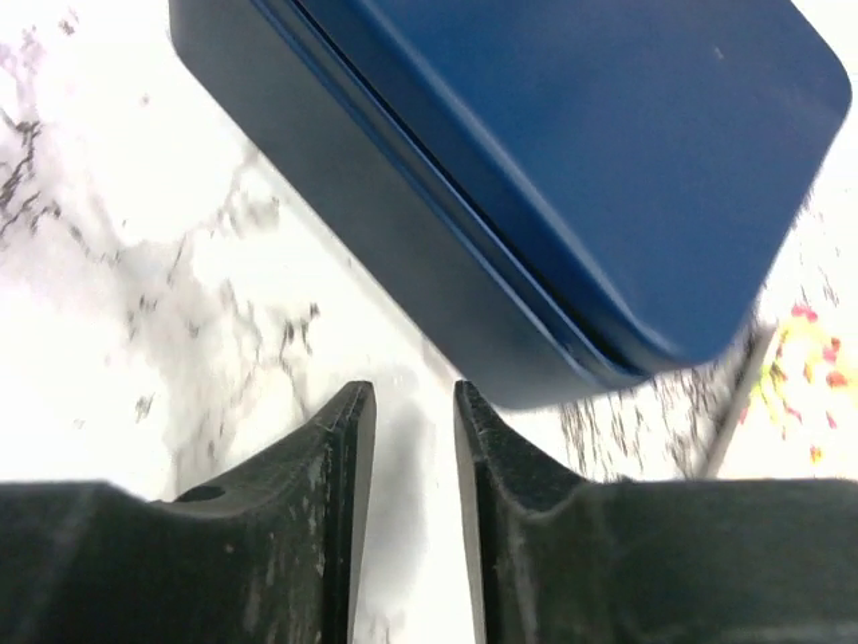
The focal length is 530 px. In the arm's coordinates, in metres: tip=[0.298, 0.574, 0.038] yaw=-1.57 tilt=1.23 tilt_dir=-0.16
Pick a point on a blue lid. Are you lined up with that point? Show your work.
Blue lid: pixel (638, 144)
Spot straight below the gripper: (391, 405)
Gap right in the image ~ 0.044 m
Gap up in the image ~ 0.060 m
Image right, in the arm's axes = (cos(yaw), sin(yaw)) = (cos(-1.57), sin(-1.57)) = (0.001, -1.000)
Image up, in the arm's axes = (-sin(yaw), cos(yaw)) = (1.000, 0.001)
Move = gap right * image right + gap up * image up = 0.044 * (0.001, -1.000) + 0.060 * (1.000, 0.001) = (0.060, -0.044) m
New position = tip + move = (0.298, 0.574) + (0.060, -0.044) = (0.358, 0.530) m
Length of the move = sqrt(0.060**2 + (-0.044)**2) = 0.074 m
Lined up (within 0.02 m)? 0.074 >= 0.02, so no
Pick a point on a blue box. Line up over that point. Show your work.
Blue box: pixel (570, 181)
Spot straight below the gripper: (391, 405)
Gap right in the image ~ 0.019 m
Gap up in the image ~ 0.042 m
Image right, in the arm's axes = (cos(yaw), sin(yaw)) = (cos(-1.57), sin(-1.57)) = (0.001, -1.000)
Image up, in the arm's axes = (-sin(yaw), cos(yaw)) = (1.000, 0.001)
Move = gap right * image right + gap up * image up = 0.019 * (0.001, -1.000) + 0.042 * (1.000, 0.001) = (0.042, -0.019) m
New position = tip + move = (0.298, 0.574) + (0.042, -0.019) = (0.340, 0.555) m
Length of the move = sqrt(0.042**2 + (-0.019)**2) = 0.046 m
Lined up already (within 0.02 m)? 0.046 >= 0.02, so no
